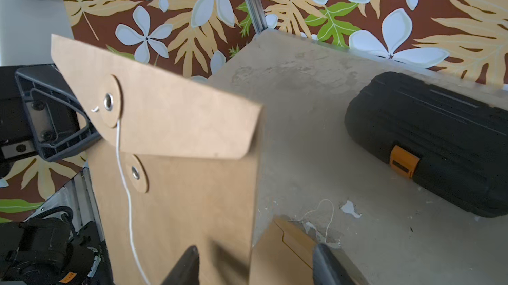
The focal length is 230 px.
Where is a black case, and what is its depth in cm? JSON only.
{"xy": [485, 152], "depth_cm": 30.4}
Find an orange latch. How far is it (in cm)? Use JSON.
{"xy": [404, 160], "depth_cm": 35.5}
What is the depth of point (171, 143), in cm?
9.0
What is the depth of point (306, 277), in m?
0.344
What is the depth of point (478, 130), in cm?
32.5
